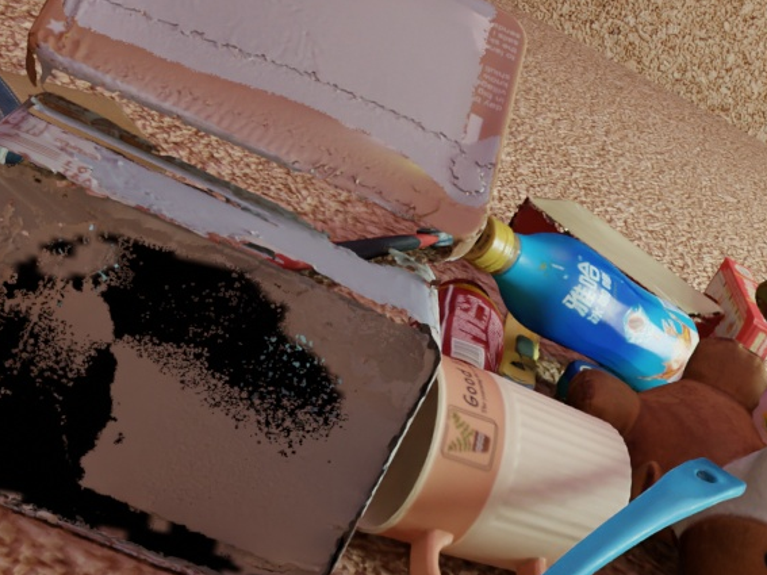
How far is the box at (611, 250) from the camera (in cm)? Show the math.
Edge pixels: (520, 203), (721, 315)
Actual size: about 17.7 cm
Size in the image = sqrt((721 - 520)^2 + (315 - 203)^2) = 230 px
Focal length: about 1240 px
Depth = focal length * actual size / size in the image = 1240 * 17.7 / 230 = 95.4 cm
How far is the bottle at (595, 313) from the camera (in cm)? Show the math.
Edge pixels: (477, 237), (685, 364)
Actual size: about 15.5 cm
Size in the image = sqrt((685 - 477)^2 + (364 - 237)^2) = 244 px
Depth = focal length * actual size / size in the image = 1240 * 15.5 / 244 = 78.8 cm
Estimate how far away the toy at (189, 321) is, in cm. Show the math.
Edge pixels: (98, 238), (341, 398)
Actual size: about 13.7 cm
Size in the image = sqrt((341 - 98)^2 + (398 - 238)^2) = 291 px
Depth = focal length * actual size / size in the image = 1240 * 13.7 / 291 = 58.4 cm
